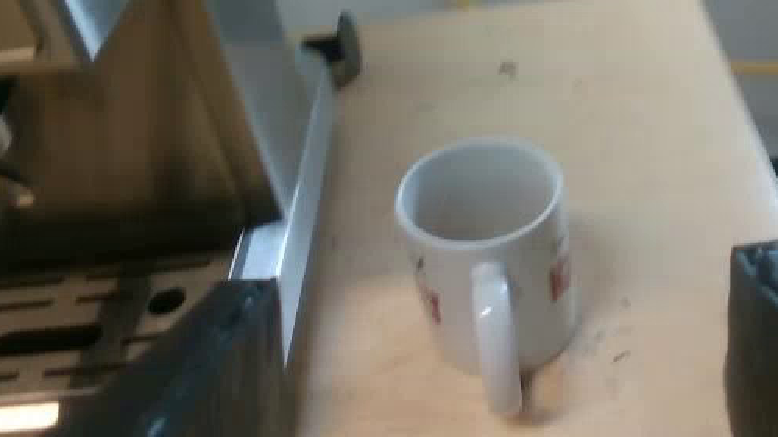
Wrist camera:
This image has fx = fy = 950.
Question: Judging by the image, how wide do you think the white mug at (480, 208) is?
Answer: 7.2 centimeters

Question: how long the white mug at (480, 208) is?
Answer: 13.5 centimeters

